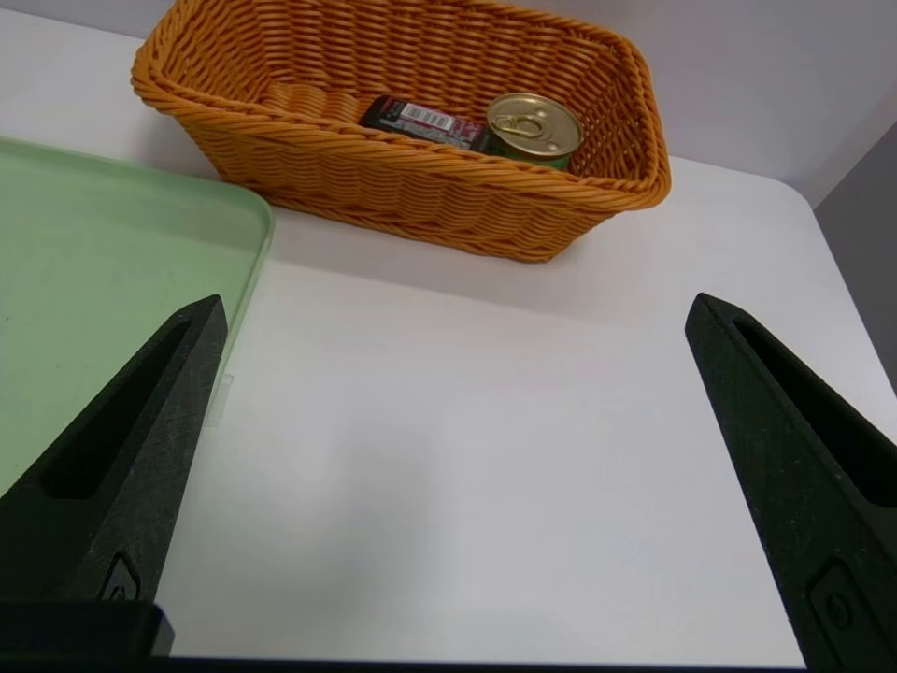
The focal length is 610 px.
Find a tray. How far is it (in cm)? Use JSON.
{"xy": [21, 264], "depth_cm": 32.8}
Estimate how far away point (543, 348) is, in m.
0.35
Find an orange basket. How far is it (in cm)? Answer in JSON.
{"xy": [266, 71], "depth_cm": 44.4}
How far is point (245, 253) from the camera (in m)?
0.36
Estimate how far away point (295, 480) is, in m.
0.28
